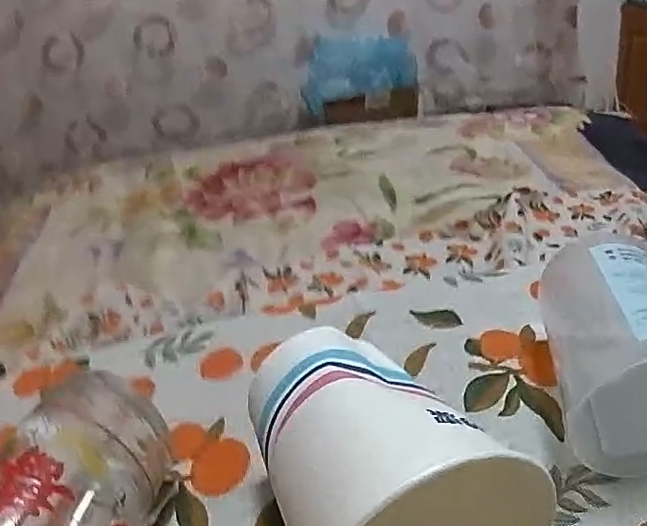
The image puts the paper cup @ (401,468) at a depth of 0.115 m.
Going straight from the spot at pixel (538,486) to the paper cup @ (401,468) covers 0.039 m.
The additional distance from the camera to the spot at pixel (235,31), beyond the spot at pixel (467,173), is 0.805 m.
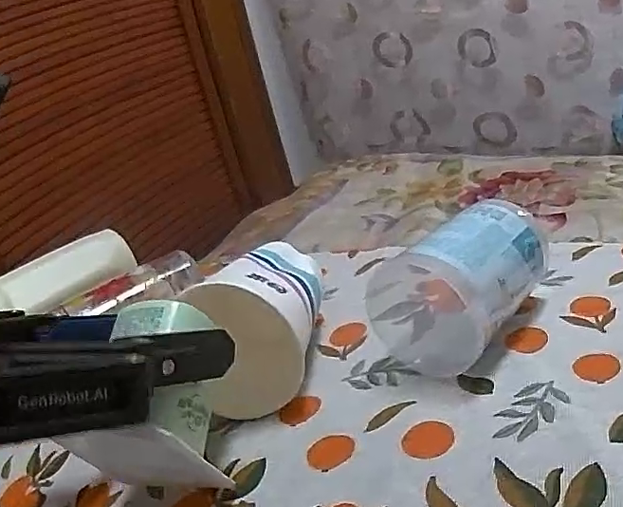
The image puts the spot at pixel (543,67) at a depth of 1.916 m.
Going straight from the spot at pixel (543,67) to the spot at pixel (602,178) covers 0.914 m.
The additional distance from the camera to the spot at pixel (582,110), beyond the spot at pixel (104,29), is 0.750 m.
